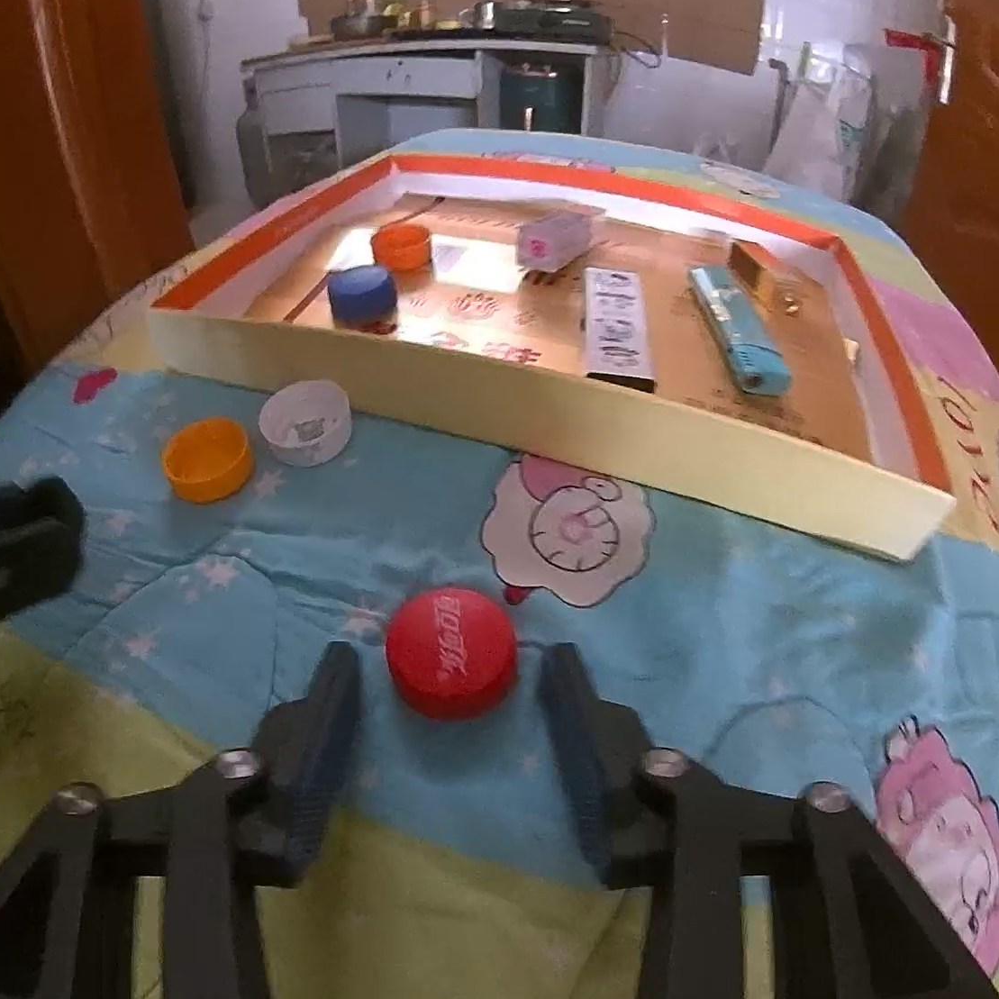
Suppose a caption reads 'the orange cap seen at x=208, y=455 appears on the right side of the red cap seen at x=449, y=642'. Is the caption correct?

no

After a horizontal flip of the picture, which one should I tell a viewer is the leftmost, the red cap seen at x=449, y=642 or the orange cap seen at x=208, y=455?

the red cap

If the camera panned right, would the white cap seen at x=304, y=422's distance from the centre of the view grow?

yes

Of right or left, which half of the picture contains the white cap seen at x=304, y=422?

left

